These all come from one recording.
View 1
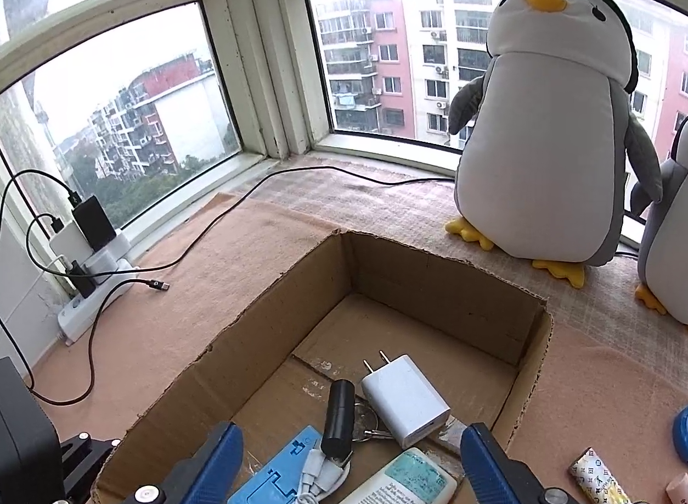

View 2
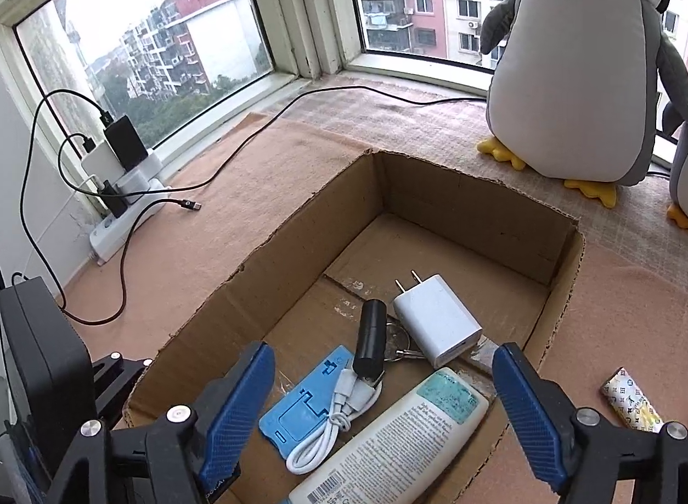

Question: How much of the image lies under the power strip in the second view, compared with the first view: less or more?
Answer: more

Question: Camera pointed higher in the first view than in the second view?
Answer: yes

